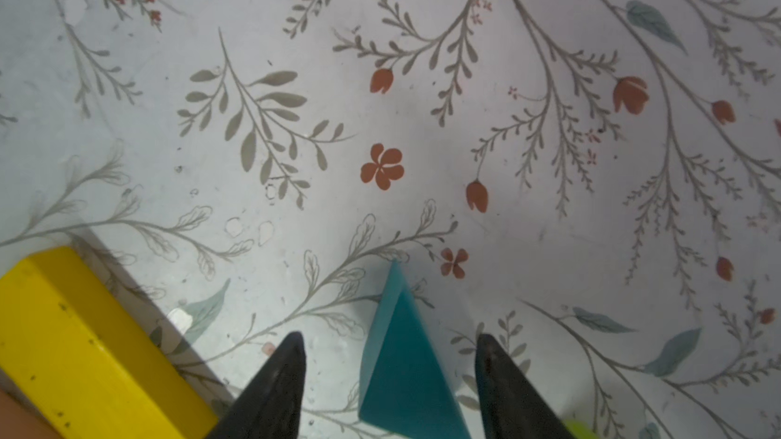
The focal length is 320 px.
Report the distance the yellow bar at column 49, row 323 lies ahead of the fingertips along the gripper's heading. [metres] Digits only. 0.009
What up/down adjustment of the end effector, in its own frame, centers it on the pink block in metres? Digits only. Positive means down. 0.039
In image terms, is the yellow bar left of the end effector? Answer yes or no. Yes.
